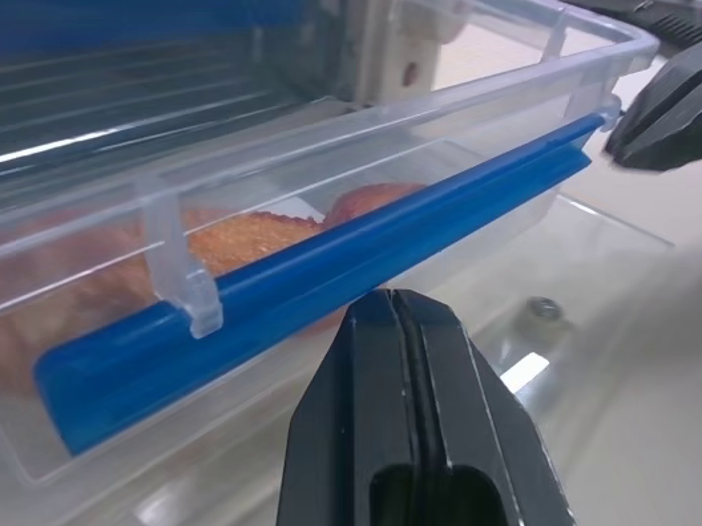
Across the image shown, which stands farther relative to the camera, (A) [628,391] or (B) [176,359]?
(A) [628,391]

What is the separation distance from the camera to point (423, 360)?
70 mm

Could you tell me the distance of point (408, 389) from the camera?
65 millimetres

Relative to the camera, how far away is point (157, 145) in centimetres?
23.8

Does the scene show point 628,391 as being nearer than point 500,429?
No

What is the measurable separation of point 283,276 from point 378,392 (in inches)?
1.49

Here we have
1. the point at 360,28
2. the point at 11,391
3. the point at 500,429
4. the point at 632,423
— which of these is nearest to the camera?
the point at 500,429

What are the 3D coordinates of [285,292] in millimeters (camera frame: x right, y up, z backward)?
(-12, -6, -97)

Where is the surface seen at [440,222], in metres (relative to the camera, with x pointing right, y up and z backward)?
(0.021, 0.009, -0.123)

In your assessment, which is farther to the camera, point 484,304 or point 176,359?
point 484,304

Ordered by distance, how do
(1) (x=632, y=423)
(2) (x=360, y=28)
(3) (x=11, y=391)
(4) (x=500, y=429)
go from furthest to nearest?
(2) (x=360, y=28)
(1) (x=632, y=423)
(3) (x=11, y=391)
(4) (x=500, y=429)

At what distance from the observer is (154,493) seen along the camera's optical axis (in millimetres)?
139

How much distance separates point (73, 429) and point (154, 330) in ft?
0.065

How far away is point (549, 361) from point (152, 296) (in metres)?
0.133

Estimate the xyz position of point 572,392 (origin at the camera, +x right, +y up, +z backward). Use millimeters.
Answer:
(70, -41, -164)

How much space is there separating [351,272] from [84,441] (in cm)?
5.6

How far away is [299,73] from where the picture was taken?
28.9 cm

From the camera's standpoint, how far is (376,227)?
10.7 cm

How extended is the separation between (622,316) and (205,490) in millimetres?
157

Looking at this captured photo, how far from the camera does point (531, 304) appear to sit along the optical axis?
19.5 cm

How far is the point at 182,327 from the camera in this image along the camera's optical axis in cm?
8.7

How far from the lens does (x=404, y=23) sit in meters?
0.253

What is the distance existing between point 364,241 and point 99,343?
51 millimetres
